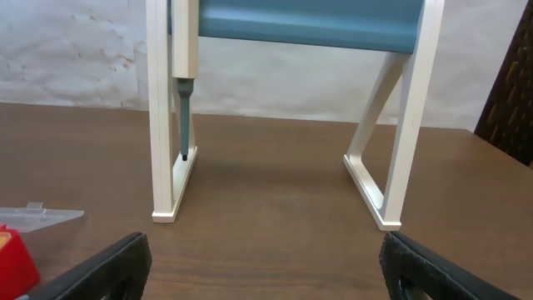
<question>In the camera frame (x right, y down, z forward), what are the coordinates of the pipette if the origin is placed at the point where the gripper's fingertips meet? Use cm.</question>
<answer>(-7.9, -10.1, 16.9)</answer>
